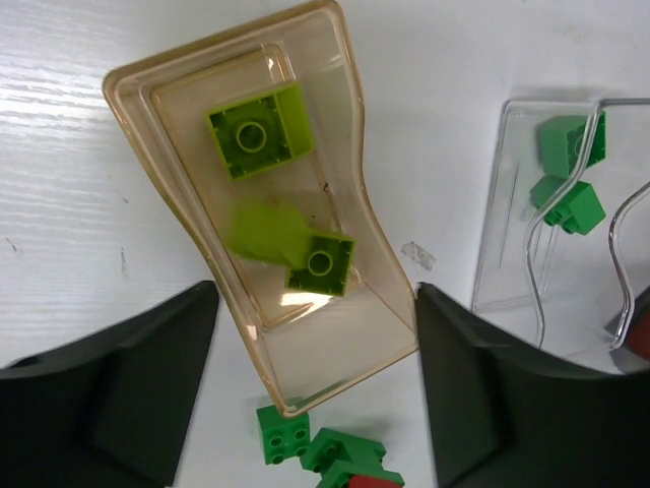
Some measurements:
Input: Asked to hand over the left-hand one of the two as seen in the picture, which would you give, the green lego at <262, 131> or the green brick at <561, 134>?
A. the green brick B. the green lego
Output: B
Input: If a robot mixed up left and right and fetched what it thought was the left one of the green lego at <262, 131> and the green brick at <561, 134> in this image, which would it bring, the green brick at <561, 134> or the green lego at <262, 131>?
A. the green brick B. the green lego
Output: A
